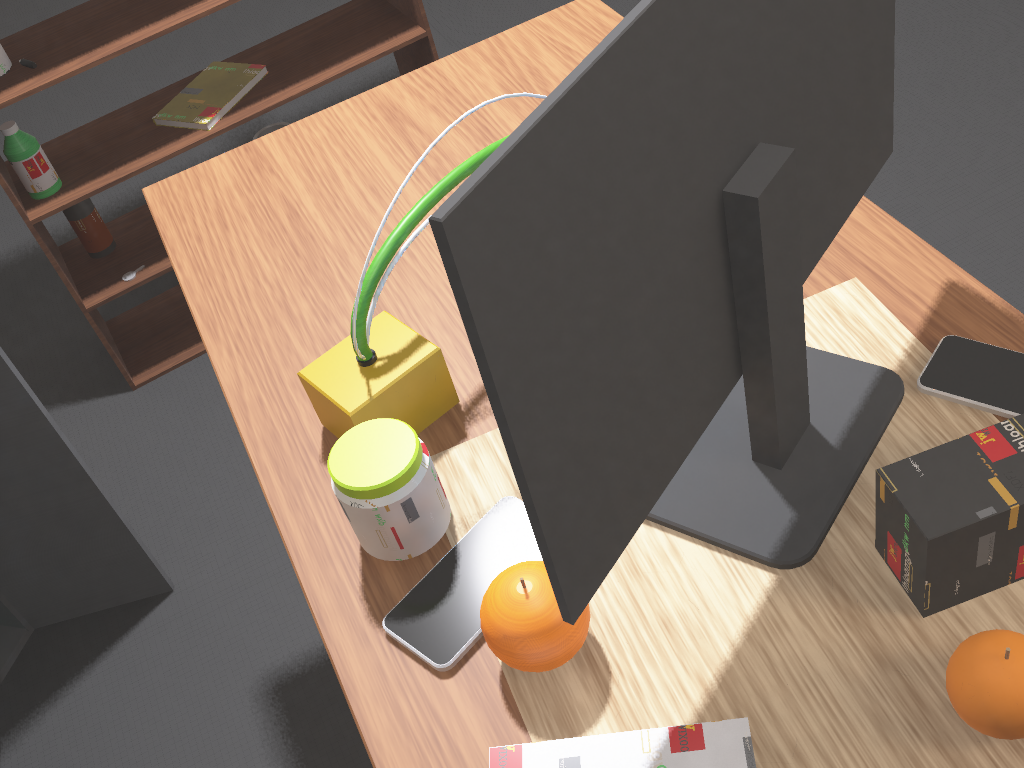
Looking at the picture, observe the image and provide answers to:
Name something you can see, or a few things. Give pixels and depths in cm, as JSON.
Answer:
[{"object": "monitor", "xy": [679, 282], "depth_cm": 73.5}]

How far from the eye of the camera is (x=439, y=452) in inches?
40.52

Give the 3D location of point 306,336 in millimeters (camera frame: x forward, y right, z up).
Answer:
(1184, -210, 49)

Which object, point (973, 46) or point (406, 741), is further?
point (973, 46)

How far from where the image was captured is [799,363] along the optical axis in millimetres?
885

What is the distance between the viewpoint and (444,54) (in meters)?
3.143

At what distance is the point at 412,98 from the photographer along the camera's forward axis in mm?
1473

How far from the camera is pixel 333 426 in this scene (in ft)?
3.455

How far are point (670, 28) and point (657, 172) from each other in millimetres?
80

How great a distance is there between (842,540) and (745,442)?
0.117m

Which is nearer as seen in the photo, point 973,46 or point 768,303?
point 768,303

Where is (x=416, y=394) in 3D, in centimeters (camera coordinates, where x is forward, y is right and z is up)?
(102.4, -8.4, -0.9)

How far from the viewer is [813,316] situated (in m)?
1.045

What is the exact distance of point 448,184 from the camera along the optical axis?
104.2 centimetres

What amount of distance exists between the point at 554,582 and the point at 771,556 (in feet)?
0.735

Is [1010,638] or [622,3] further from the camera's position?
[622,3]

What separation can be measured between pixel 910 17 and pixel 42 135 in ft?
7.790

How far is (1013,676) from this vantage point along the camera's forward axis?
70.6 centimetres
